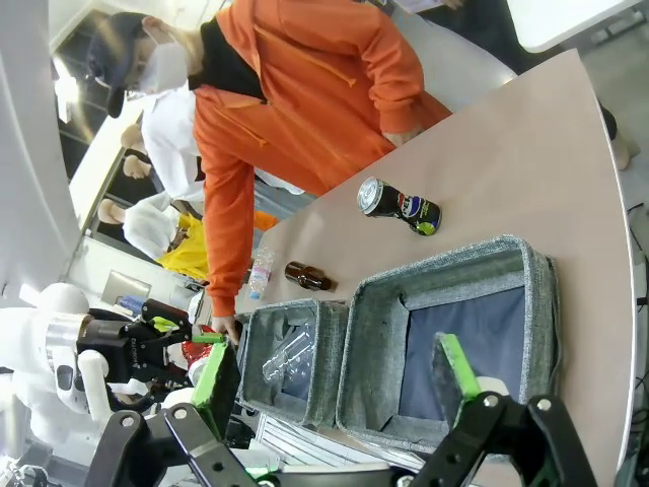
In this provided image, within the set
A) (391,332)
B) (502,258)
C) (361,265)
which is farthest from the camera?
(361,265)

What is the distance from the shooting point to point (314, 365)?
571 mm

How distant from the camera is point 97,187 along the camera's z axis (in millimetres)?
4510

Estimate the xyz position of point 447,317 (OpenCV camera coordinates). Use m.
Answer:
(0.166, 0.089, 0.478)

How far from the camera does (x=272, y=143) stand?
85.8 centimetres

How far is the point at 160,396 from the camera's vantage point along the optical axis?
0.414 m

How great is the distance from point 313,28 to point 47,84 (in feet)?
10.296

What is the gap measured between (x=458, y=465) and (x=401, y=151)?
73.2cm

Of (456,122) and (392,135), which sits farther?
(392,135)

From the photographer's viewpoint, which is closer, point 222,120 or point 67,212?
point 222,120

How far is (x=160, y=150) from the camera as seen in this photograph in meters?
1.201

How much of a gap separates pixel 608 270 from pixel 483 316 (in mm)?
168

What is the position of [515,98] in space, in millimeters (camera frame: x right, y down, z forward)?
(302, -242, 497)

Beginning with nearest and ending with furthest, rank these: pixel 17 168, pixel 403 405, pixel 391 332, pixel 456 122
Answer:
pixel 403 405
pixel 391 332
pixel 456 122
pixel 17 168

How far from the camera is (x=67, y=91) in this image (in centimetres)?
311.7

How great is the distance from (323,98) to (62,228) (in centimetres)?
489.0

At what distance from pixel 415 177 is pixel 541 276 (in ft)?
1.279

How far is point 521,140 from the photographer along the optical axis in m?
0.465

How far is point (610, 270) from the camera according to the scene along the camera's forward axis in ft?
0.987

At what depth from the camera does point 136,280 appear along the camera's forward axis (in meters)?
5.520

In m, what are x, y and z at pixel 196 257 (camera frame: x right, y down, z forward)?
(-0.943, 0.043, 2.583)

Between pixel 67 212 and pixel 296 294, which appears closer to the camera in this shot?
pixel 296 294

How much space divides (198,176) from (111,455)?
4.355 feet
